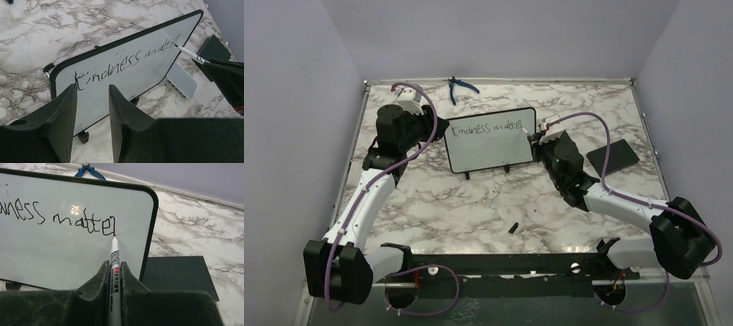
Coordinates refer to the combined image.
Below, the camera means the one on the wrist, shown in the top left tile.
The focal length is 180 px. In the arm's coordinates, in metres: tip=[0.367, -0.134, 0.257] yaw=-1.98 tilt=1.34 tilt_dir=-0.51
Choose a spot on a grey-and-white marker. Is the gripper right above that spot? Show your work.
Grey-and-white marker: pixel (189, 53)
Going straight down, the gripper lands at: (49, 125)
Gap right in the image: about 0.216 m
Gap up in the image: about 0.118 m
Image right, in the arm's axes = (cos(yaw), sin(yaw)) = (cos(-1.98), sin(-1.98)) = (-0.398, -0.917)
Image up, in the arm's axes = (-sin(yaw), cos(yaw)) = (0.917, -0.398)
Move = gap right * image right + gap up * image up = 0.216 * (-0.398, -0.917) + 0.118 * (0.917, -0.398) = (0.022, -0.245) m
Goal = tip + move = (0.367, -0.134) + (0.022, -0.245) = (0.389, -0.379) m
Length of the move = sqrt(0.022^2 + (-0.245)^2) = 0.246 m
Lined up (within 0.02 m)? 0.246 >= 0.02, so no
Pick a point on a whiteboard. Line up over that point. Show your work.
Whiteboard: pixel (136, 75)
Going straight down, the gripper lands at: (49, 125)
Gap right in the image: about 0.127 m
Gap up in the image: about 0.078 m
Image right, in the arm's axes = (cos(yaw), sin(yaw)) = (cos(-1.98), sin(-1.98)) = (-0.398, -0.917)
Image up, in the arm's axes = (-sin(yaw), cos(yaw)) = (0.917, -0.398)
Move = gap right * image right + gap up * image up = 0.127 * (-0.398, -0.917) + 0.078 * (0.917, -0.398) = (0.021, -0.148) m
Goal = tip + move = (0.367, -0.134) + (0.021, -0.148) = (0.388, -0.282) m
Length of the move = sqrt(0.021^2 + (-0.148)^2) = 0.149 m
Lined up already (within 0.02 m)? 0.149 >= 0.02, so no
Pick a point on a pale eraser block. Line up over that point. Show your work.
Pale eraser block: pixel (182, 81)
Going straight down, the gripper lands at: (49, 125)
Gap right in the image: about 0.348 m
Gap up in the image: about 0.132 m
Image right, in the arm's axes = (cos(yaw), sin(yaw)) = (cos(-1.98), sin(-1.98)) = (-0.398, -0.917)
Image up, in the arm's axes = (-sin(yaw), cos(yaw)) = (0.917, -0.398)
Move = gap right * image right + gap up * image up = 0.348 * (-0.398, -0.917) + 0.132 * (0.917, -0.398) = (-0.017, -0.372) m
Goal = tip + move = (0.367, -0.134) + (-0.017, -0.372) = (0.350, -0.506) m
Length of the move = sqrt((-0.017)^2 + (-0.372)^2) = 0.372 m
Lined up already (within 0.02 m)? 0.372 >= 0.02, so no
